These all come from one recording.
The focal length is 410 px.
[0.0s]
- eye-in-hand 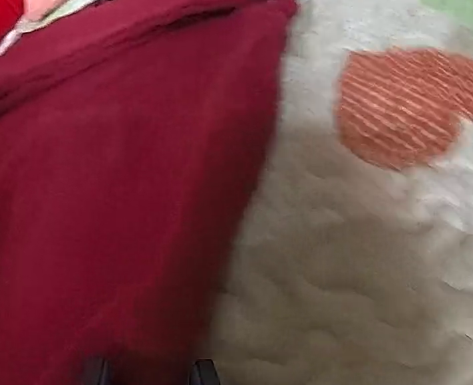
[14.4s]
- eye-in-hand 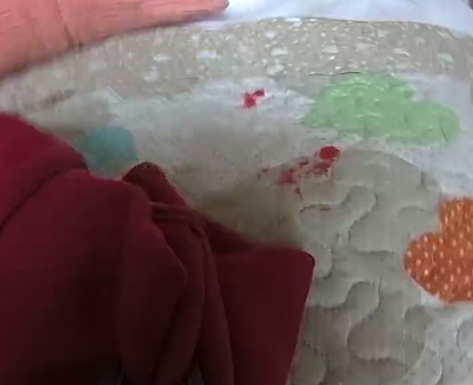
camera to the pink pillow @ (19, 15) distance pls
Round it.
Roughly 30 centimetres.
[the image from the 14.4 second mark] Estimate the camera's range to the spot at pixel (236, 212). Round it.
19 centimetres from the camera.
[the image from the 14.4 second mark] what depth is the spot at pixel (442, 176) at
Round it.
The depth is 19 centimetres.
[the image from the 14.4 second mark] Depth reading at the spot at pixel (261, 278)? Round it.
The depth is 14 centimetres.
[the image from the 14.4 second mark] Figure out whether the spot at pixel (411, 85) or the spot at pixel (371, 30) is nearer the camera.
It looks like the spot at pixel (411, 85) is nearer.
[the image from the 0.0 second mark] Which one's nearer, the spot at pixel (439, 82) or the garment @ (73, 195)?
The spot at pixel (439, 82), I think.
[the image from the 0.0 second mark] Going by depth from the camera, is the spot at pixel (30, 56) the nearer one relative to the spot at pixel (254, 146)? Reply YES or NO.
NO
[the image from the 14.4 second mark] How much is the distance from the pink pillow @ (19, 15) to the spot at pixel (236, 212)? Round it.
Straight line: 27 centimetres.
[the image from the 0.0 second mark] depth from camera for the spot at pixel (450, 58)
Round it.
I'd say 17 centimetres.
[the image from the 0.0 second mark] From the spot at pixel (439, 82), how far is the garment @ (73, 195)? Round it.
Somewhere around 19 centimetres.
